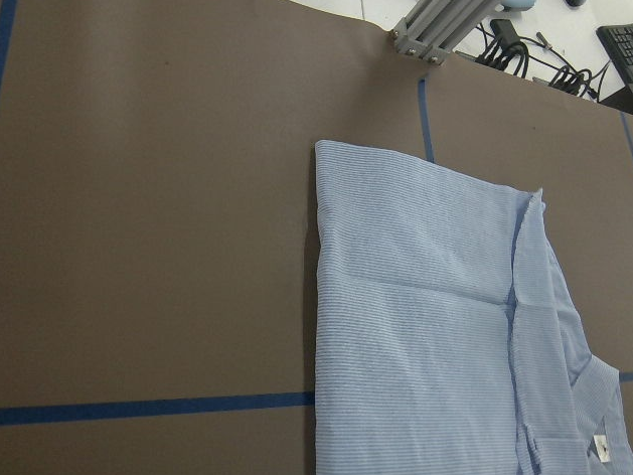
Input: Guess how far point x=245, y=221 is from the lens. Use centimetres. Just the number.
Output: 38.6
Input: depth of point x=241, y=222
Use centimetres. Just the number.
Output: 38.4
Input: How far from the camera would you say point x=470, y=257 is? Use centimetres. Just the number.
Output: 47.8
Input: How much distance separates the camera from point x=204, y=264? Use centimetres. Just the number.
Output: 36.0
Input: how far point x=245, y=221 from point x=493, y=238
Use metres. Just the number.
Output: 0.276
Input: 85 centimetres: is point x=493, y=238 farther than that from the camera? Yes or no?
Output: No
